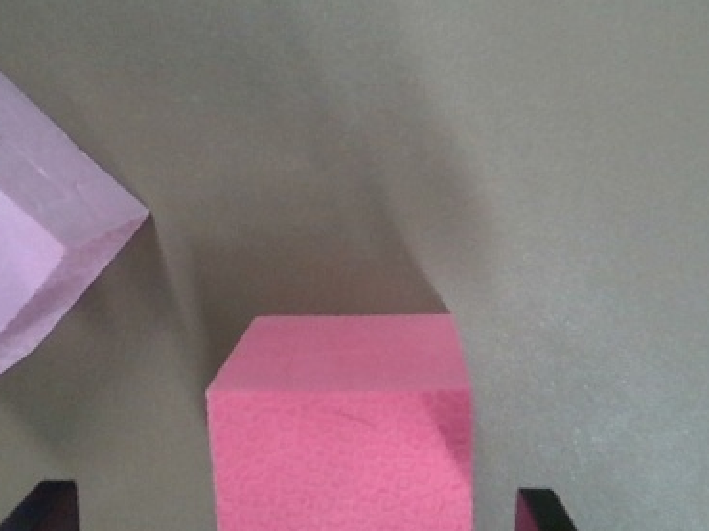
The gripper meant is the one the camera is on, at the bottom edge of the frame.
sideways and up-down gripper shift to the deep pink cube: 10 mm to the right and 6 mm up
